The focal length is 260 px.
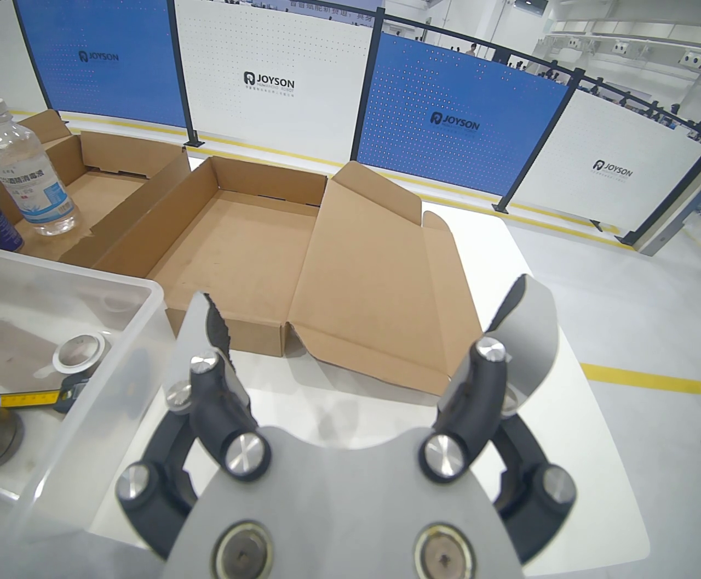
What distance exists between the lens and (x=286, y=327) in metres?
0.262

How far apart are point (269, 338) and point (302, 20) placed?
7.849 ft

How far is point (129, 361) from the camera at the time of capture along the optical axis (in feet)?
0.636

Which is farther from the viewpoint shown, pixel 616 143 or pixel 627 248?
pixel 627 248

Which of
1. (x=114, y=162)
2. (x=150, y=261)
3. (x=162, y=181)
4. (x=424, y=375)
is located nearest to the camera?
(x=424, y=375)

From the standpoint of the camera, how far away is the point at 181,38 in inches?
73.20

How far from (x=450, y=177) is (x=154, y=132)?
2.776 m

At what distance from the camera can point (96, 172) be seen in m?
0.472

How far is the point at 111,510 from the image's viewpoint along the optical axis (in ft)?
0.610

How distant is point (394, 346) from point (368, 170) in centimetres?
32.9

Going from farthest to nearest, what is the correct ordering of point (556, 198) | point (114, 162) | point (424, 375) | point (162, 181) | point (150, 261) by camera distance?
point (556, 198) → point (114, 162) → point (162, 181) → point (150, 261) → point (424, 375)

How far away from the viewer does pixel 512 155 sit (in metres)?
2.147

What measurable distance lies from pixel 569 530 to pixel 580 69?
2638 millimetres

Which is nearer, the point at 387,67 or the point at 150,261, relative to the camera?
the point at 150,261

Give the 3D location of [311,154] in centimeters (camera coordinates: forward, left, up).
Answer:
(239.1, 34.2, 114.2)

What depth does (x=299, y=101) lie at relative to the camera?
82.73 inches

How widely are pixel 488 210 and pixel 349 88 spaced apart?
5.152 feet

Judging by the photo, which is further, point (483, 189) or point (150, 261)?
point (483, 189)

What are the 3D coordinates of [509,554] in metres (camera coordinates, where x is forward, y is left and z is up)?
(0.044, -0.030, -0.051)

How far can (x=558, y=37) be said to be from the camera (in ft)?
8.250

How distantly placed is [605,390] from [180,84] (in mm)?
3609

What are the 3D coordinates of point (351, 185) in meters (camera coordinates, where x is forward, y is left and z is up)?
(0.475, -0.004, 0.169)

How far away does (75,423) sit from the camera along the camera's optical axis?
5.84 inches
